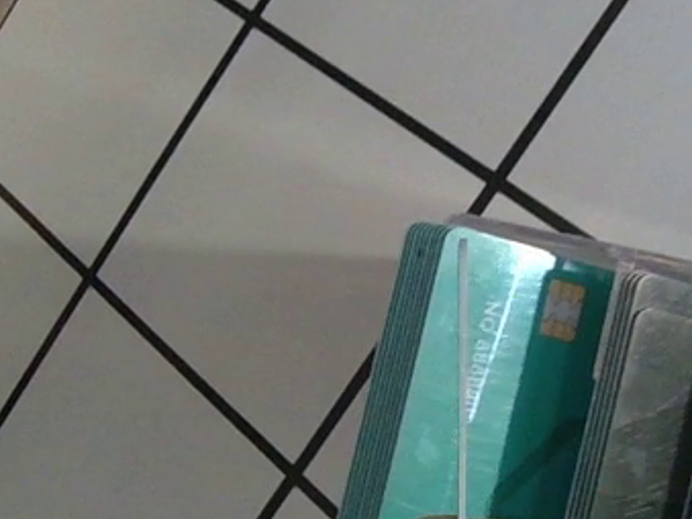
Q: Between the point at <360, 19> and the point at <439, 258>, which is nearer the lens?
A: point at <439, 258>
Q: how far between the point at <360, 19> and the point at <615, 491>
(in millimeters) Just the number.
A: 161
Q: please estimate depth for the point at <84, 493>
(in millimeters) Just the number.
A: 265
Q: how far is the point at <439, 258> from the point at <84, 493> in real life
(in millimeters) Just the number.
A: 175
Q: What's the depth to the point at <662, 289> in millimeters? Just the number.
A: 137
